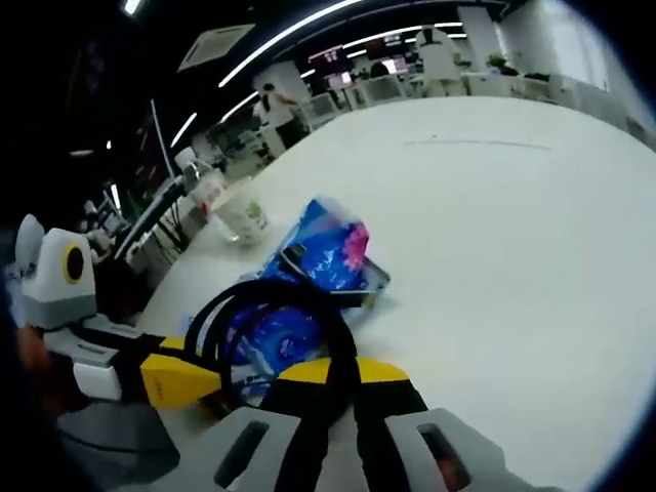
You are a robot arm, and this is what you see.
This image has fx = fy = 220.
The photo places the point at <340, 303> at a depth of 0.14 m.
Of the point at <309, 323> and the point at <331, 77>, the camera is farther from the point at <331, 77>.
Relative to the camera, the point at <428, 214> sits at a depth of 0.21 m.
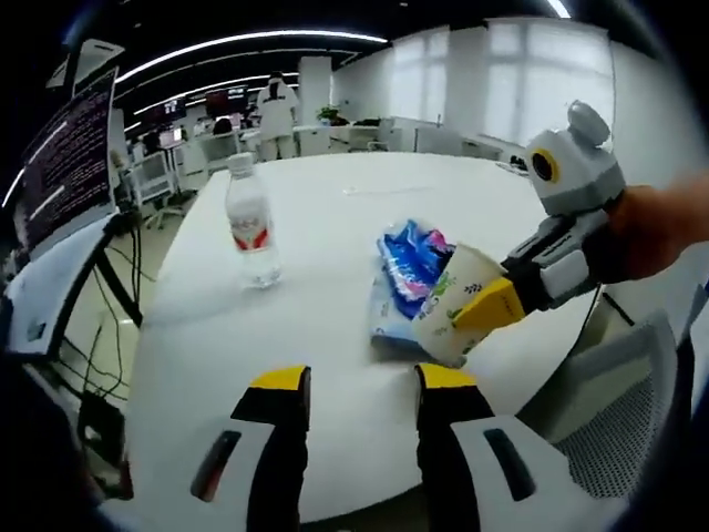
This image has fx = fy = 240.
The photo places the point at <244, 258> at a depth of 0.27 m.
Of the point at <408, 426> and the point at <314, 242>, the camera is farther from the point at <314, 242>.
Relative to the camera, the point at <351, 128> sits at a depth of 3.03 m.
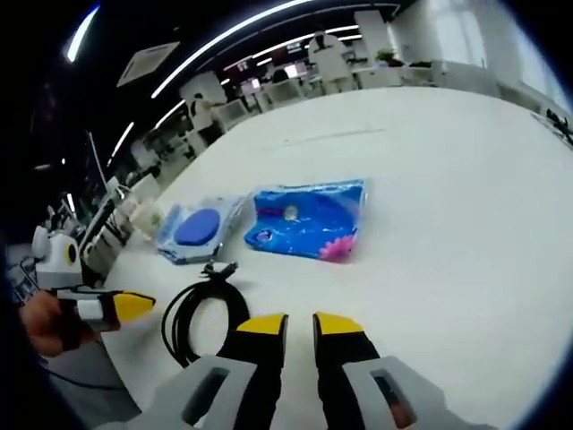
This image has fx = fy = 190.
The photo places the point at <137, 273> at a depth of 0.29 m.
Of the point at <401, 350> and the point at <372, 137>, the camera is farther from the point at <372, 137>.
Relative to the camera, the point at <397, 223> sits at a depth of 0.17 m.
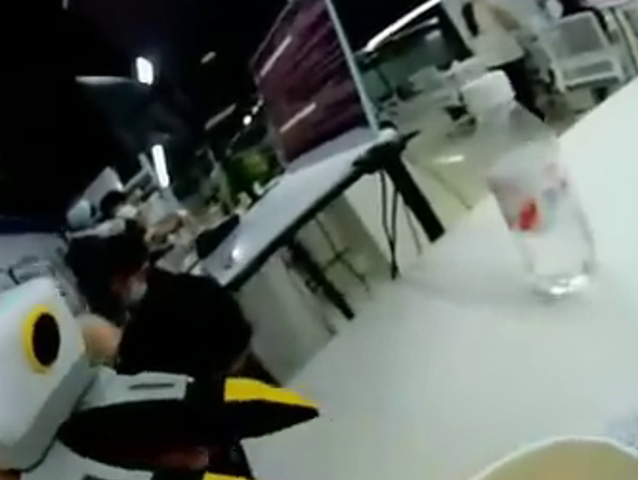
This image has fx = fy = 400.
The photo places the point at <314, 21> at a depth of 0.47 m.
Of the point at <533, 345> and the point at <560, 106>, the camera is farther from the point at <560, 106>.
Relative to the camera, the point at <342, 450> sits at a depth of 0.29 m.
